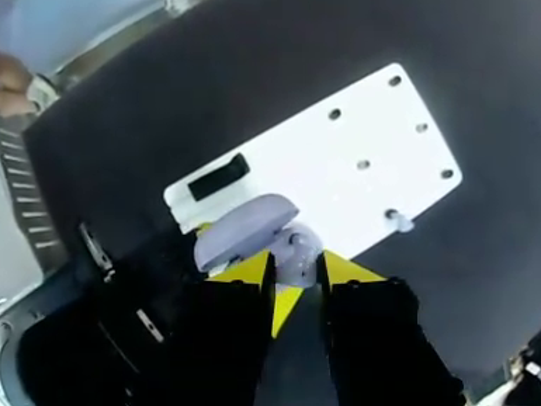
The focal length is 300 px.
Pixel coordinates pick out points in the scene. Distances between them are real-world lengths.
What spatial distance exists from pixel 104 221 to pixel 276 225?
0.278 metres

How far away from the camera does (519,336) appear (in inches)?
11.60

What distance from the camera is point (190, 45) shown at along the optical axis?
0.295 metres

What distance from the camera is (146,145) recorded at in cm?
30.4

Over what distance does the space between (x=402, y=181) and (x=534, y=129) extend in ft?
0.736

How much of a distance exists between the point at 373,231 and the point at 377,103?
0.134 m

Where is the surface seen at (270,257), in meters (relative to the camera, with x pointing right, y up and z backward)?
(0.000, -0.021, -0.113)

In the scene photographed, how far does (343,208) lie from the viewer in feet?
0.961

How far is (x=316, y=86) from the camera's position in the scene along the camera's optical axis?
0.952 ft

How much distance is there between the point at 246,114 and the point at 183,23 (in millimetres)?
142

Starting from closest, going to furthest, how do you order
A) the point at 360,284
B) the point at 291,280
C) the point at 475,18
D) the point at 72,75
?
the point at 360,284, the point at 291,280, the point at 475,18, the point at 72,75

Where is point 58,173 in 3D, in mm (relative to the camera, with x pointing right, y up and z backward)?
(-276, 22, -313)

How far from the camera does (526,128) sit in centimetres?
27.5

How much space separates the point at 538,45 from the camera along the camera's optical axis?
25.8 centimetres

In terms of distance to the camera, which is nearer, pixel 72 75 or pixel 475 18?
pixel 475 18

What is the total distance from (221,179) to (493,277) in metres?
0.346

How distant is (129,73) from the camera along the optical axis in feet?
0.987

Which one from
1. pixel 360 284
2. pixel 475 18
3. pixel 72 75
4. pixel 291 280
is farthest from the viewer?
pixel 72 75

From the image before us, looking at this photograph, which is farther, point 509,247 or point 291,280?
point 509,247

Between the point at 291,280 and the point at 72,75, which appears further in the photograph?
the point at 72,75

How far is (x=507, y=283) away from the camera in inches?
11.48

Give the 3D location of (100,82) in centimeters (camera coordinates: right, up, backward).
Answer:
(-21.6, 13.6, -30.3)

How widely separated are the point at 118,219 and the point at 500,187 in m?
0.453
